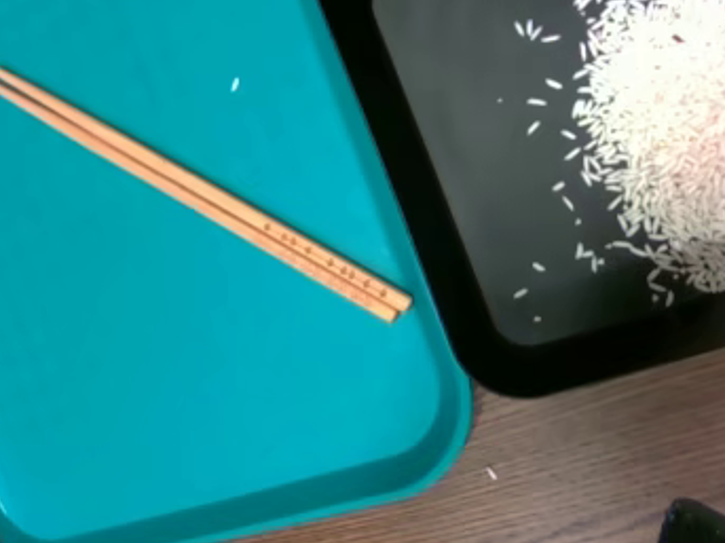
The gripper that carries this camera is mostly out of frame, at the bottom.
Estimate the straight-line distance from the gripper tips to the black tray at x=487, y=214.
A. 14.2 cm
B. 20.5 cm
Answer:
B.
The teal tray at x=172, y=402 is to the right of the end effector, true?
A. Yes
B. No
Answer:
B.
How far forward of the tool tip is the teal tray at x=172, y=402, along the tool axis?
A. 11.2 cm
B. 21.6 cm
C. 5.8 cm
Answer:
B.
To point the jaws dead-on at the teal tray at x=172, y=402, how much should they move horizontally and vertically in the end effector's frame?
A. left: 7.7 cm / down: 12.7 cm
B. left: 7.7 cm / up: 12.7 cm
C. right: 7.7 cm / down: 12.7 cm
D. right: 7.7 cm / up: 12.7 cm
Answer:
A.
